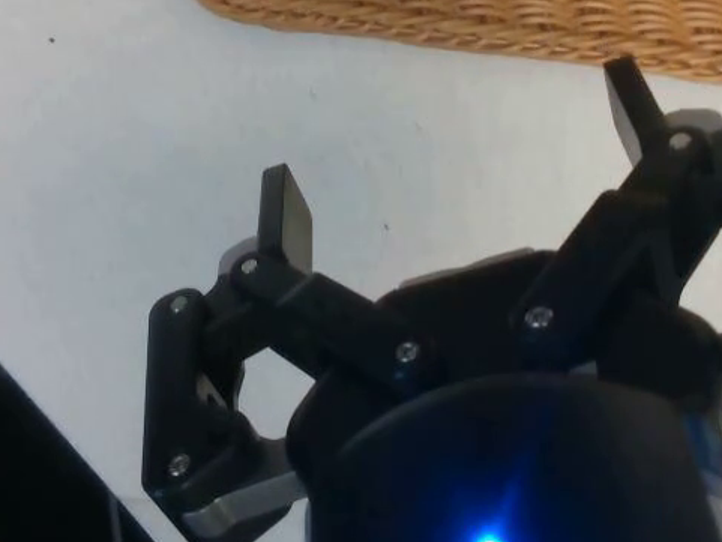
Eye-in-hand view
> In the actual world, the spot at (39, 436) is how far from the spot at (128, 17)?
That's roughly 0.444 metres.
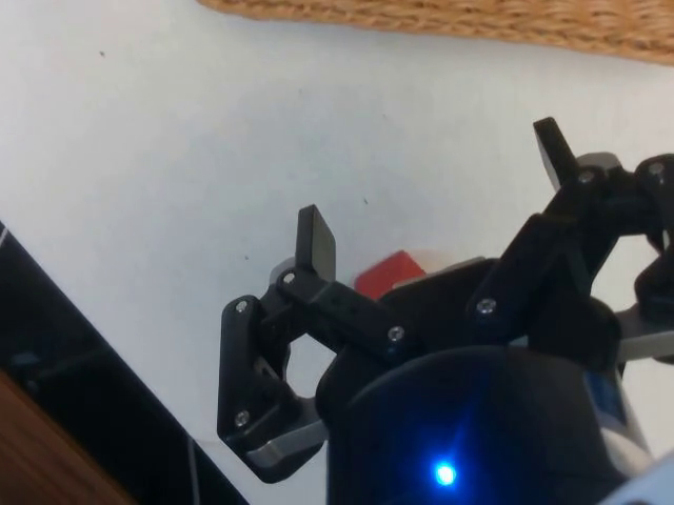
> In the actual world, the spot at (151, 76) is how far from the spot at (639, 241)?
That's roughly 0.363 metres.
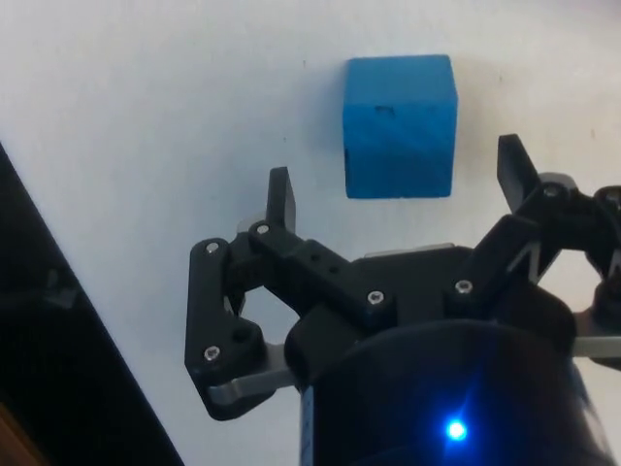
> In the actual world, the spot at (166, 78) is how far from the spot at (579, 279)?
That's roughly 0.268 metres.
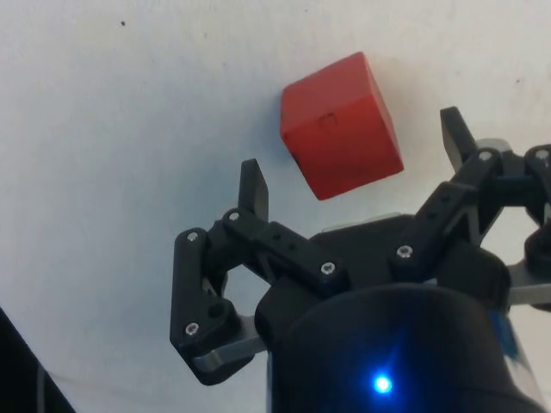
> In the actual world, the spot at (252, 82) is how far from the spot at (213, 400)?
That's roughly 0.335 metres.
